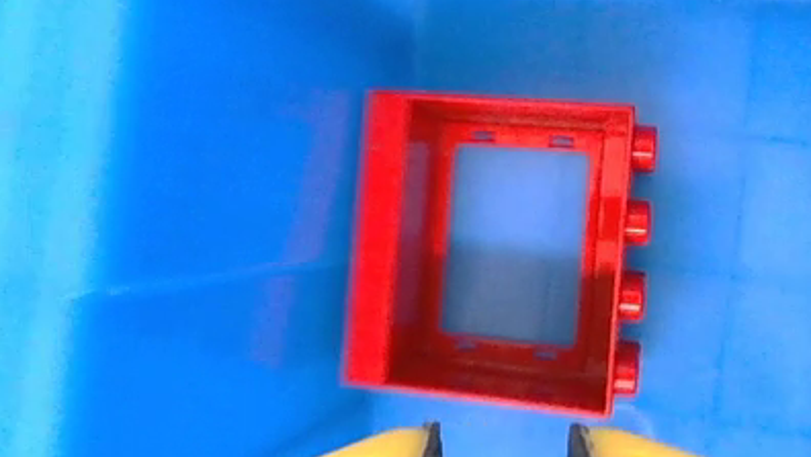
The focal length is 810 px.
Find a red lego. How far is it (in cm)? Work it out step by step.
Pixel: (402, 347)
Edge pixels: (354, 238), (623, 261)
Apparent span = √((623 − 354)² + (261 − 238)²) = 270 px
Real span ≈ 5.8 cm
Distance from the camera = focal length × real span ÷ apparent span = 810 × 5.8 ÷ 270 = 17.4 cm
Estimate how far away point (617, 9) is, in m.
0.195
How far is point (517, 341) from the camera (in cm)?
19.3
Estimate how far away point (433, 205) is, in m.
0.193
